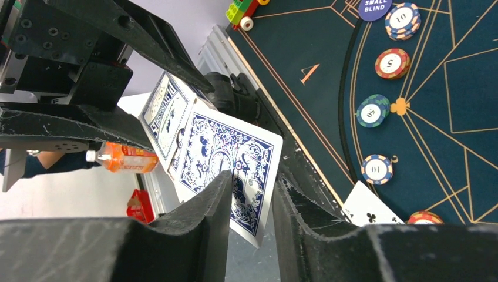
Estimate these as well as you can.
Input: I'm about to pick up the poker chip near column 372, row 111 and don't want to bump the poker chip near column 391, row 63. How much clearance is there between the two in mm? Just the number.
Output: 22
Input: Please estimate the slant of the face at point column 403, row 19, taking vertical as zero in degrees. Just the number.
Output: 88
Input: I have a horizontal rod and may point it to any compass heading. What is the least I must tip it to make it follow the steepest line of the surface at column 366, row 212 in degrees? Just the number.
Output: 9
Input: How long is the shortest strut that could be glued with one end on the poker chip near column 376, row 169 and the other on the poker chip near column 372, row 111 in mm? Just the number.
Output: 39
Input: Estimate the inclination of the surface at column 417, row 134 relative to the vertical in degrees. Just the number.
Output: 90
